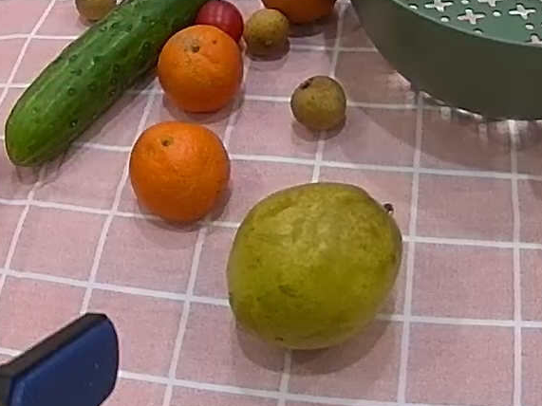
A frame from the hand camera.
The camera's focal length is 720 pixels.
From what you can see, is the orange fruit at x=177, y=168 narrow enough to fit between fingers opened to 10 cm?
Yep

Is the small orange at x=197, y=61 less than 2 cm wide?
Nope

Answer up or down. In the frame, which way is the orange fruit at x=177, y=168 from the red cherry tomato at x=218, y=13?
Down

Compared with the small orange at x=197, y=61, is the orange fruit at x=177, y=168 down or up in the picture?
Down

